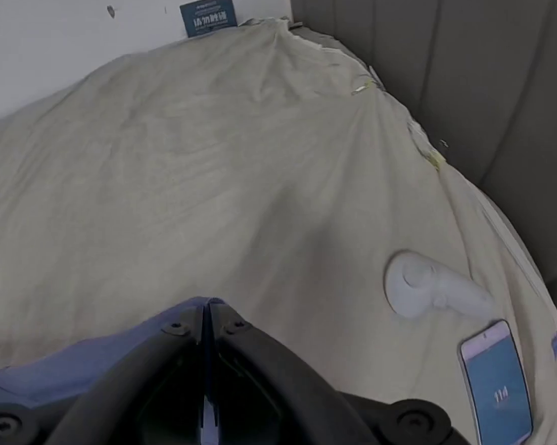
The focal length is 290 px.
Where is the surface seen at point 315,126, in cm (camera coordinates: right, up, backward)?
(6.0, 14.5, -42.8)

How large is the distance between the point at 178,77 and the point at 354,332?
624 millimetres

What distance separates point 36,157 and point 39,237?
26.3 cm

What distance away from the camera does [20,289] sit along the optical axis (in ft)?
0.989

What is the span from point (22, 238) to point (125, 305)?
258mm

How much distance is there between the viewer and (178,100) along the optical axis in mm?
519

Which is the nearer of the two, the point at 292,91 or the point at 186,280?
the point at 186,280

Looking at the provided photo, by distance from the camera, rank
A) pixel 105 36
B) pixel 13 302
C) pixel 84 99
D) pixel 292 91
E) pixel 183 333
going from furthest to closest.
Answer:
pixel 105 36 > pixel 84 99 > pixel 292 91 > pixel 13 302 > pixel 183 333

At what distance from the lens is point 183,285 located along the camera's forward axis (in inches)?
12.23

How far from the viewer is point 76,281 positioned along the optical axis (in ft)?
1.032

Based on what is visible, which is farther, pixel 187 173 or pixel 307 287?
pixel 187 173

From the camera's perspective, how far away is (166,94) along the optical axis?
542 millimetres

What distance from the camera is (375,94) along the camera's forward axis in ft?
1.423

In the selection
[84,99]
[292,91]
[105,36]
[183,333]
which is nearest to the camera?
[183,333]

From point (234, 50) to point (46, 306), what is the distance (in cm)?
68.4

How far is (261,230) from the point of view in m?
0.340

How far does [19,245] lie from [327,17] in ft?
2.631

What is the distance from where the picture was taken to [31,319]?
0.279 metres

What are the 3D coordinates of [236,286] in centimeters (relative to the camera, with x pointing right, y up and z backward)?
(-4.4, -7.0, -30.7)

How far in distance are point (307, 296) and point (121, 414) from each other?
25.9 cm

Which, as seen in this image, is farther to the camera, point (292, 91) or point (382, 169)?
point (292, 91)

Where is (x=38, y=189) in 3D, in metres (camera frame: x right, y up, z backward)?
(-0.452, 0.051, -0.412)

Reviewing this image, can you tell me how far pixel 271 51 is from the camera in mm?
588
